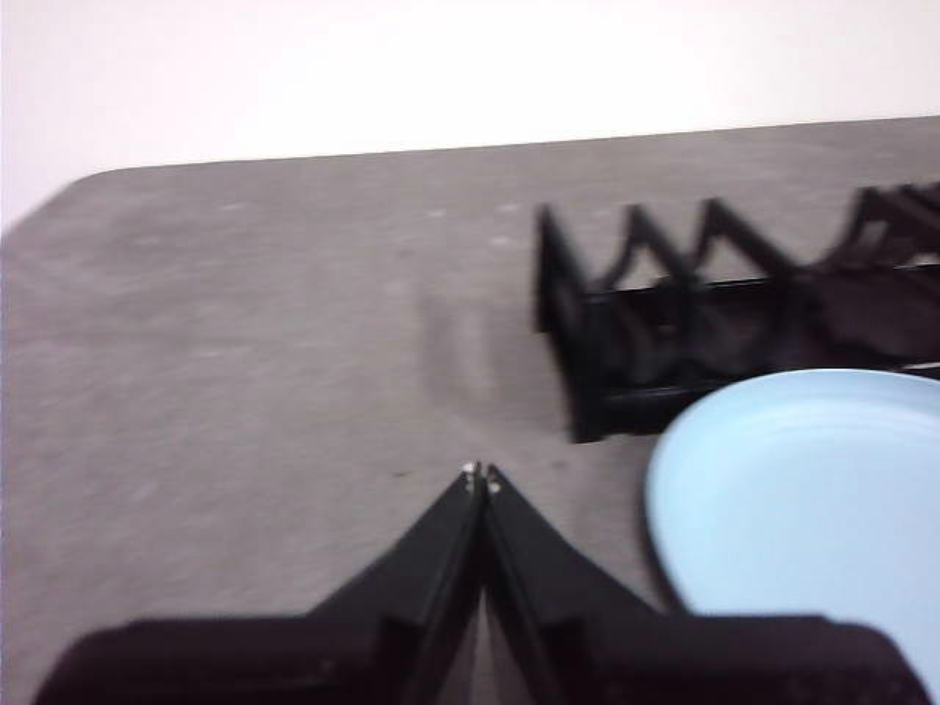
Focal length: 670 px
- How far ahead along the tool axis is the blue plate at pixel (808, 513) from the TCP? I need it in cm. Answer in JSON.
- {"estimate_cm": 13.6}
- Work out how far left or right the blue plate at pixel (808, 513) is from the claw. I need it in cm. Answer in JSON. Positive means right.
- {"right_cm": 13.7}
